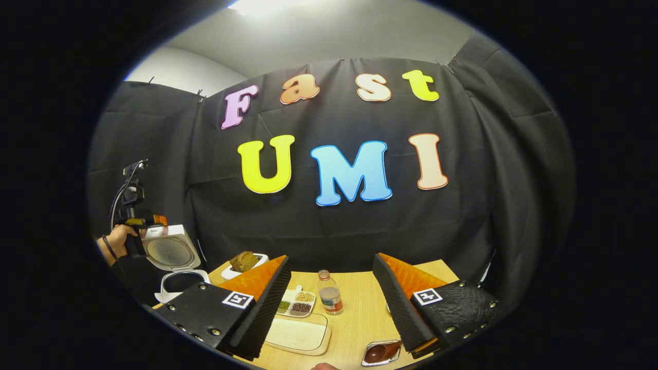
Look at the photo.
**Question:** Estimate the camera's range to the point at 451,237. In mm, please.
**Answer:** About 641 millimeters

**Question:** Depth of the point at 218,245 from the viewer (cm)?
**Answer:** About 82.3 centimeters

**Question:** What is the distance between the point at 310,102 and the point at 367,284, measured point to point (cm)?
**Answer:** About 100.6 centimeters

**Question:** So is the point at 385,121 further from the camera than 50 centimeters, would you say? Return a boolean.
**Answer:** True

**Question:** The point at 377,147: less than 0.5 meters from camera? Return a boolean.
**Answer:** False

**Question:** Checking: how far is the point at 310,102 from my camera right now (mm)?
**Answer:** About 767 millimeters

